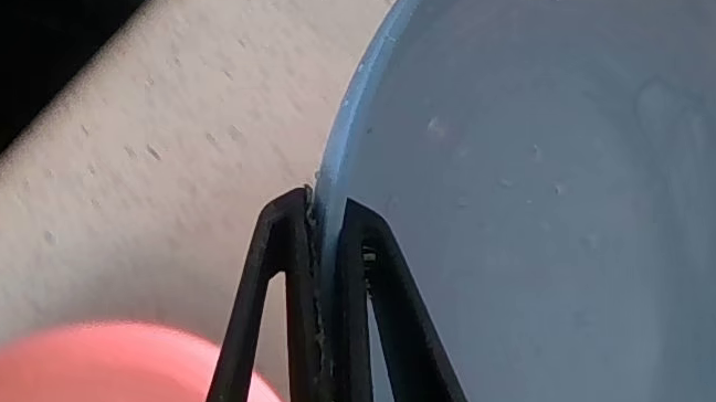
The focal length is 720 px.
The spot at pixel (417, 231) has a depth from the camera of 6.9 inches.
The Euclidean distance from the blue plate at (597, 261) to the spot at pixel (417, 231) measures 2.6 inches.
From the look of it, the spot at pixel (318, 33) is 14.1 inches from the camera.
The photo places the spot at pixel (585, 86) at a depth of 8.1 inches.
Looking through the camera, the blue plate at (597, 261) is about 8.4 inches away.
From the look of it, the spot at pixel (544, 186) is 7.9 inches from the camera.
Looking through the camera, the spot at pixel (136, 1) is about 12.2 inches away.
